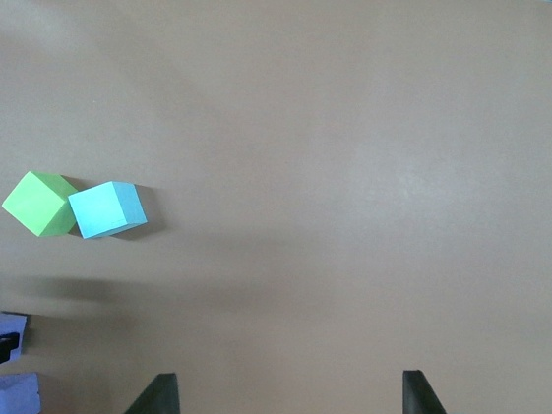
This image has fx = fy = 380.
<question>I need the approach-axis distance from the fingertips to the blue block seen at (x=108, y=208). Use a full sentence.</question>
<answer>Projected onto the approach axis, the distance from the fingertips to the blue block seen at (x=108, y=208) comes to 0.328 m.</answer>
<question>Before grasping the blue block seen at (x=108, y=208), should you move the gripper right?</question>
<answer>No</answer>
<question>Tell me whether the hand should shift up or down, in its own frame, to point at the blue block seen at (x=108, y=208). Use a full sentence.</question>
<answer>In gripper coordinates, pointing straight at the blue block seen at (x=108, y=208) requires the gripper to move up.</answer>
